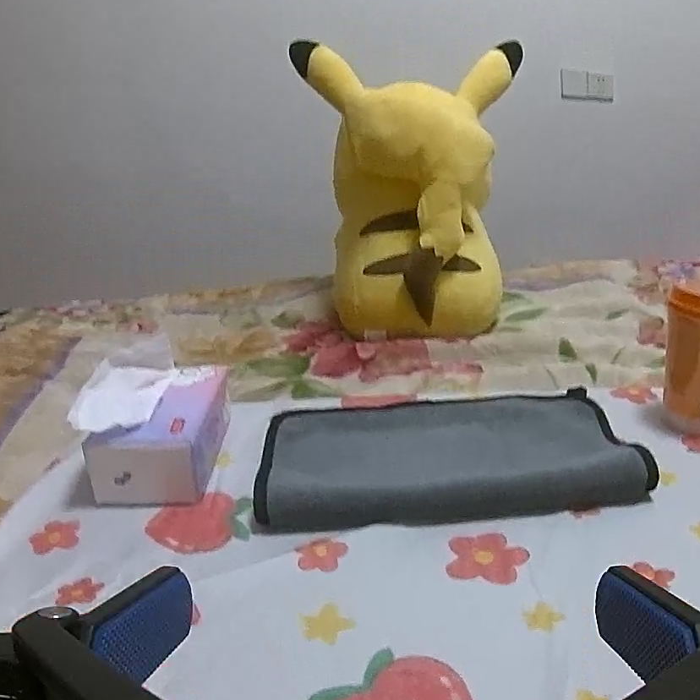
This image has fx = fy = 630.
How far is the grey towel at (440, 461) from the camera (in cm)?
48.1
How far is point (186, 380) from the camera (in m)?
0.523
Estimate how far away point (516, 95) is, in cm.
162.2
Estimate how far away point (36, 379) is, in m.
0.698
